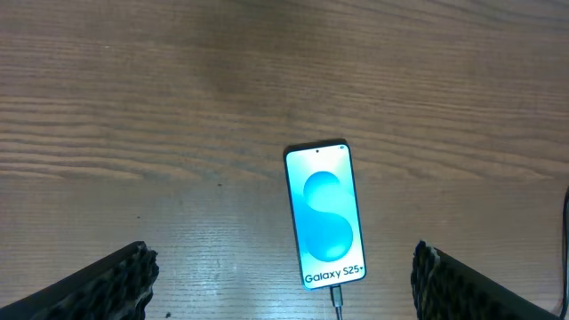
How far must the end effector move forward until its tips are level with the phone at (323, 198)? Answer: 7.8 in.
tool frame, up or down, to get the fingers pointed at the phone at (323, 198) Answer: Down.
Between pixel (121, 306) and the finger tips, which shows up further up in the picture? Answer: The finger tips.
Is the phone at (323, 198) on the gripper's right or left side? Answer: Right.
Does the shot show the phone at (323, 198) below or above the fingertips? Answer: Above.
